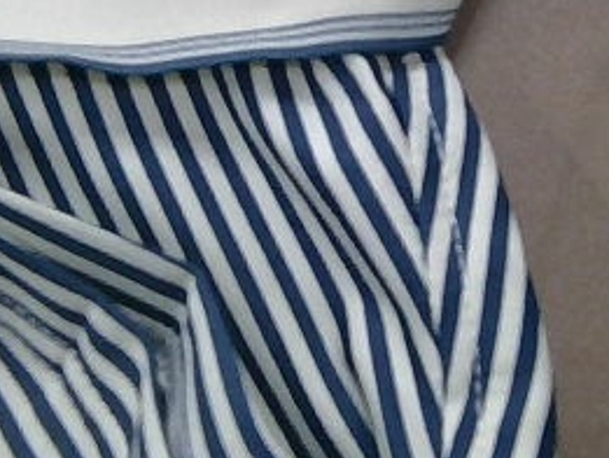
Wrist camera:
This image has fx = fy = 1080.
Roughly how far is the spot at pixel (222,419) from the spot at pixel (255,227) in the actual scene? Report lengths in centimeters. 3
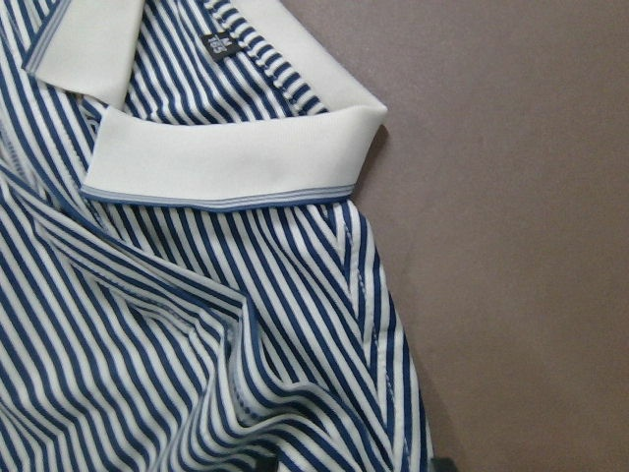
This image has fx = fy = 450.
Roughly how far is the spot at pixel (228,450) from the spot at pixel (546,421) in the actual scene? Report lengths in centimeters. 12
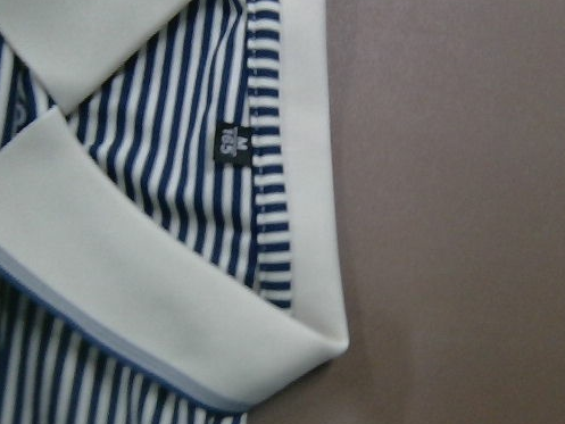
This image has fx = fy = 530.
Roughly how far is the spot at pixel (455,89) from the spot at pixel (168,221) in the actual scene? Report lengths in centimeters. 12
